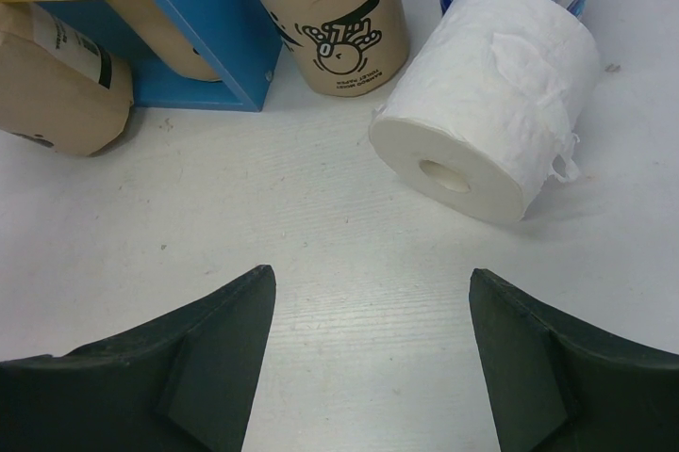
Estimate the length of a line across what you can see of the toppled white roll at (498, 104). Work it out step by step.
Actual size ≈ 10.4 cm
Edges: (420, 52), (572, 153)
Size in the image = √((572 − 420)² + (153 − 52)²) = 182 px
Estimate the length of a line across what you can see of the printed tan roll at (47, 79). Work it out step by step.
Actual size ≈ 9.9 cm
Edges: (26, 137), (68, 27)
Size in the image = √((68 − 26)² + (137 − 27)²) = 118 px
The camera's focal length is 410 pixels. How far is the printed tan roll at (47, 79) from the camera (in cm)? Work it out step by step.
Depth = focal length × actual size / size in the image = 410 × 9.9 / 118 = 34.4 cm
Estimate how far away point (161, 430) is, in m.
0.07
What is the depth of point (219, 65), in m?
0.32
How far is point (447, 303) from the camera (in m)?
0.29
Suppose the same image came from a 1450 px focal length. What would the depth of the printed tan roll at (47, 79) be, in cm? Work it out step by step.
Depth = focal length × actual size / size in the image = 1450 × 9.9 / 118 = 121.7 cm
